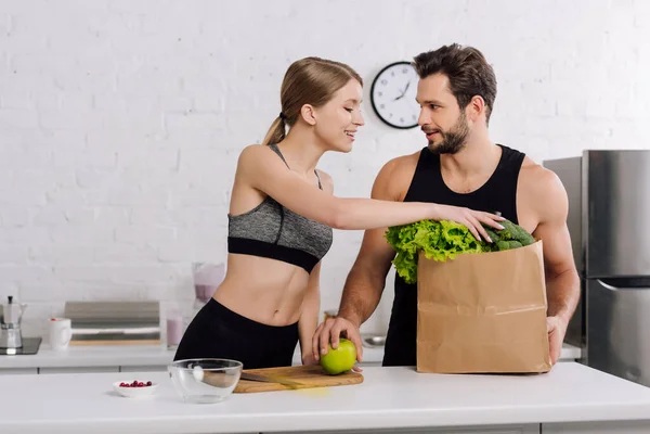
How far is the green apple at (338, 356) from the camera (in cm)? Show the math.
Endpoints: (325, 371), (355, 346)
Real size ≈ 8.8 cm
Size in the image = √((355 - 325)² + (371 - 346)²) = 39 px
Focal length ≈ 890 px
Distance = focal length × real size / size in the image = 890 × 8.8 / 39 = 200.8 cm
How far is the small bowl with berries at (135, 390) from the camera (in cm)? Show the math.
Endpoints: (114, 389), (156, 387)
Real size ≈ 8.5 cm
Size in the image = √((156 - 114)² + (389 - 387)²) = 42 px
Distance = focal length × real size / size in the image = 890 × 8.5 / 42 = 180.1 cm
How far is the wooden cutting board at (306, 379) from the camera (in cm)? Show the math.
Endpoints: (237, 384), (361, 374)
Real size ≈ 28.0 cm
Size in the image = √((361 - 237)² + (384 - 374)²) = 124 px
Distance = focal length × real size / size in the image = 890 × 28.0 / 124 = 201.0 cm
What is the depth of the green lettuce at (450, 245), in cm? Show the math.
Endpoints: (395, 271), (522, 227)
Real size ≈ 30.7 cm
Size in the image = √((522 - 395)² + (271 - 227)²) = 134 px
Distance = focal length × real size / size in the image = 890 × 30.7 / 134 = 203.9 cm
